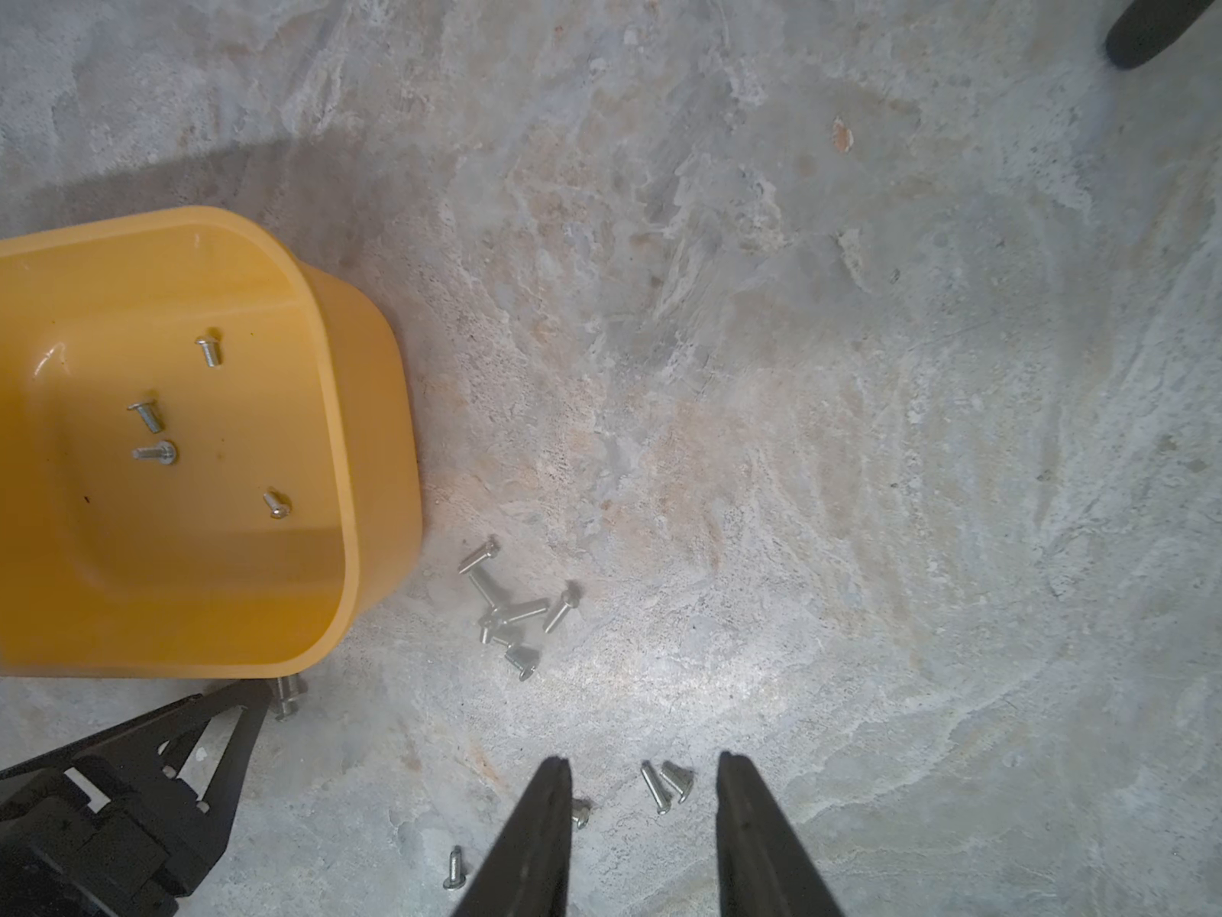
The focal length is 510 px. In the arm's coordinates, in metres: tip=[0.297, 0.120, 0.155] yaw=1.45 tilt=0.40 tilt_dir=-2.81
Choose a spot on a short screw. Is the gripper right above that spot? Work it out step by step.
Short screw: pixel (143, 409)
Going straight down, the gripper lands at: (704, 568)
Gap right in the image ≈ -0.291 m
Gap up in the image ≈ 0.066 m
Image right, in the arm's axes = (cos(yaw), sin(yaw)) = (cos(1.45), sin(1.45)) = (0.121, 0.993)
Image up, in the arm's axes = (-sin(yaw), cos(yaw)) = (-0.993, 0.121)
Move = gap right × image right + gap up × image up = -0.291 × (0.121, 0.993) + 0.066 × (-0.993, 0.121) = (-0.101, -0.281) m
Goal = tip + move = (0.297, 0.120) + (-0.101, -0.281) = (0.196, -0.161) m
Distance to move = √((-0.101)² + (-0.281)²) = 0.299 m
Lined up (within 0.02 m)? 0.299 ≥ 0.02, so no
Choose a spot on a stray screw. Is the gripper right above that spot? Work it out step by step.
Stray screw: pixel (454, 857)
Going straight down, the gripper lands at: (704, 568)
Gap right in the image ≈ -0.134 m
Gap up in the image ≈ -0.160 m
Image right, in the arm's axes = (cos(yaw), sin(yaw)) = (cos(1.45), sin(1.45)) = (0.121, 0.993)
Image up, in the arm's axes = (-sin(yaw), cos(yaw)) = (-0.993, 0.121)
Move = gap right × image right + gap up × image up = -0.134 × (0.121, 0.993) + (-0.160) × (-0.993, 0.121) = (0.143, -0.152) m
Goal = tip + move = (0.297, 0.120) + (0.143, -0.152) = (0.440, -0.032) m
Distance to move = √(0.143² + (-0.152)²) = 0.209 m
Lined up (within 0.02 m)? 0.209 ≥ 0.02, so no
